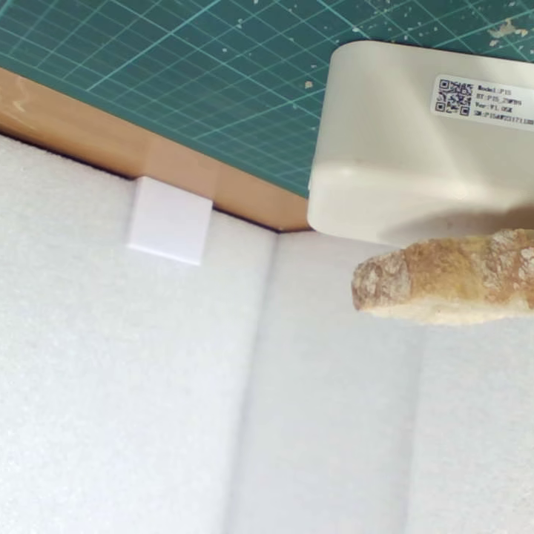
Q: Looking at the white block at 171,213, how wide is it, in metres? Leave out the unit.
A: 0.079
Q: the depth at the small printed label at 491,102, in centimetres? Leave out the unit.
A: 24.0
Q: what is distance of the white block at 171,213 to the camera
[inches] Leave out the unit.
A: 21.7
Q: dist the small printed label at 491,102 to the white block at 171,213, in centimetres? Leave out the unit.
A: 37.4
